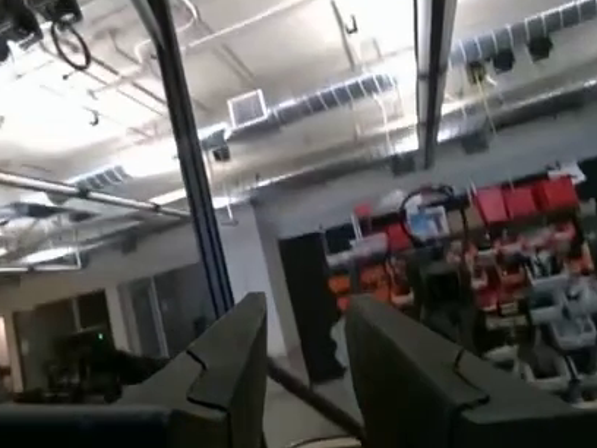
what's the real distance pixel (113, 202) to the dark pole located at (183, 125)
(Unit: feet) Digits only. 13.4
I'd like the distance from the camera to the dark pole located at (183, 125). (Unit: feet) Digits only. 2.8
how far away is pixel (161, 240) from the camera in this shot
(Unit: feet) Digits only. 16.3
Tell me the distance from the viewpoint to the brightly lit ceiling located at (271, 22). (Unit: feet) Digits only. 11.1
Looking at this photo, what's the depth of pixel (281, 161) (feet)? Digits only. 16.5
